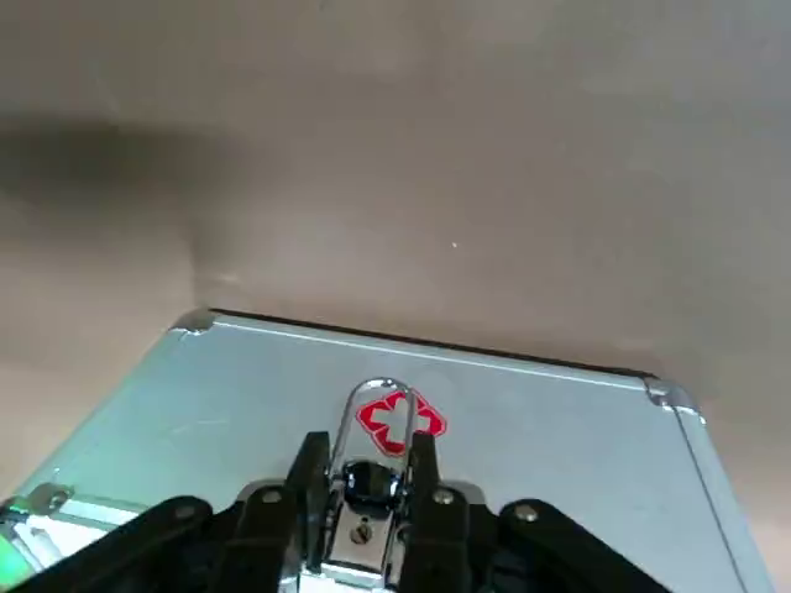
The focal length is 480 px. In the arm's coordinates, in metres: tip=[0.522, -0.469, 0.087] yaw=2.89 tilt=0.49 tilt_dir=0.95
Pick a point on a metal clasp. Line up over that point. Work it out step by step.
Metal clasp: at (361, 484)
Spot straight below the gripper: (372, 458)
Error right in the image ≈ 0.000 m
Error up in the image ≈ 0.004 m
Image right, in the arm's axes = (cos(yaw), sin(yaw)) = (cos(2.89), sin(2.89)) = (-0.969, 0.249)
Image up, in the arm's axes = (-sin(yaw), cos(yaw)) = (-0.249, -0.969)
Move = error right × image right + error up × image up = 0.000 × (-0.969, 0.249) + 0.004 × (-0.249, -0.969) = (-0.001, -0.004) m
New position = tip + move = (0.522, -0.469) + (-0.001, -0.004) = (0.521, -0.473) m
Distance to move = √((-0.001)² + (-0.004)²) = 0.004 m
Lined up to begin with (within 0.02 m)? 0.004 < 0.02, so yes
